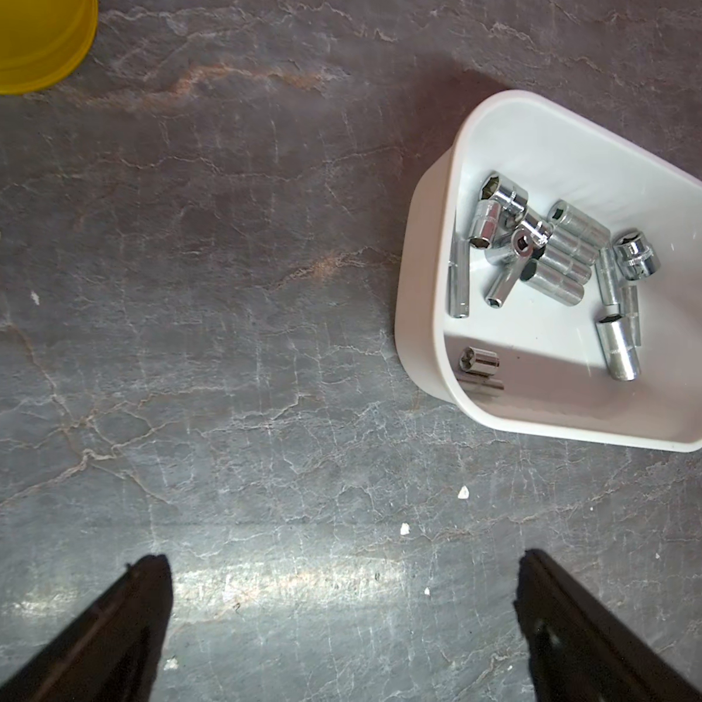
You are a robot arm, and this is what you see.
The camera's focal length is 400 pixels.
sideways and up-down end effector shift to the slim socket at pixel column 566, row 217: Right by 16.2 centimetres, up by 3.8 centimetres.
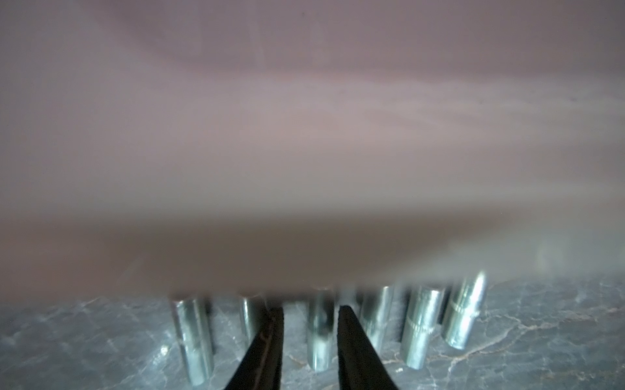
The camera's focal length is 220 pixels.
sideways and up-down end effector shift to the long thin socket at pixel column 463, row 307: Right by 6.9 centimetres, up by 0.1 centimetres.
